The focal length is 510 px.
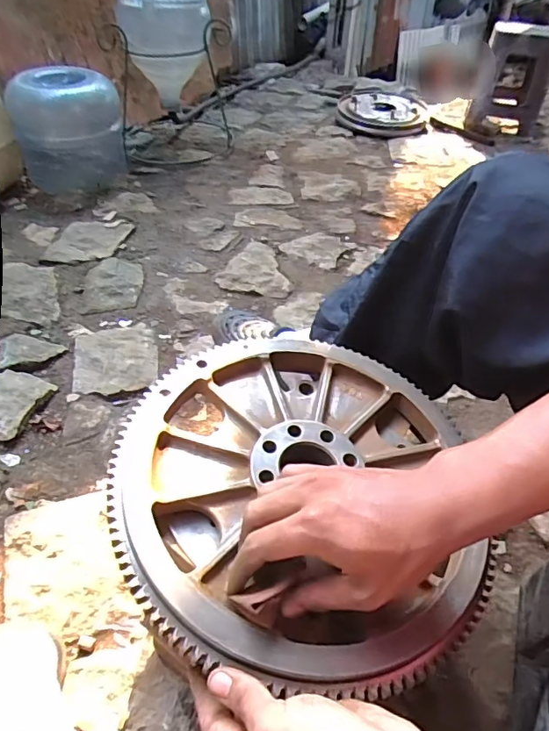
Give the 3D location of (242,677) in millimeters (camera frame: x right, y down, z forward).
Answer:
(-20, 191, 315)

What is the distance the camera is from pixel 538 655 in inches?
20.54

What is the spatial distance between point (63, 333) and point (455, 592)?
2.539 feet

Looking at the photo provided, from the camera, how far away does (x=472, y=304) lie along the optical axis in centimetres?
40.0

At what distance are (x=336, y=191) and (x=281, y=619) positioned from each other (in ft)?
3.96

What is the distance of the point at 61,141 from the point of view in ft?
3.79

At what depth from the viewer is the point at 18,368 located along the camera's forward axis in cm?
82.6

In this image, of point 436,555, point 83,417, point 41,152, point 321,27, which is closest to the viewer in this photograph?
point 436,555

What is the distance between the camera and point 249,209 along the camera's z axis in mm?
1257

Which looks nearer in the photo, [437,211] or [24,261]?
[437,211]

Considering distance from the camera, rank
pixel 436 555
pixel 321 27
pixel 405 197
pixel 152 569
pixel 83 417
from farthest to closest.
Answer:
pixel 321 27 → pixel 405 197 → pixel 83 417 → pixel 152 569 → pixel 436 555

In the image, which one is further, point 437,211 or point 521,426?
point 437,211

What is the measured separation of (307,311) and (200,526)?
0.65 metres

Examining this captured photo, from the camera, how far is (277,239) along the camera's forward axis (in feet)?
3.84

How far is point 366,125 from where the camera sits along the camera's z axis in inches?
63.98

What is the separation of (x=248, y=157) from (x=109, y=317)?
754 mm

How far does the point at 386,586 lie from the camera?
0.32 m

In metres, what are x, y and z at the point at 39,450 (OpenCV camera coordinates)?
(-0.347, 0.125, 0.744)

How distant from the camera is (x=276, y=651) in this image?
0.33m

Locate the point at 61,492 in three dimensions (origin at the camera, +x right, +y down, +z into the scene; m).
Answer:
(-0.292, 0.174, 0.695)

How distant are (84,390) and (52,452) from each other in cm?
11.9

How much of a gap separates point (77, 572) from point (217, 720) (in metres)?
0.35

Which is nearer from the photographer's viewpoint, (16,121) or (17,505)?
(17,505)
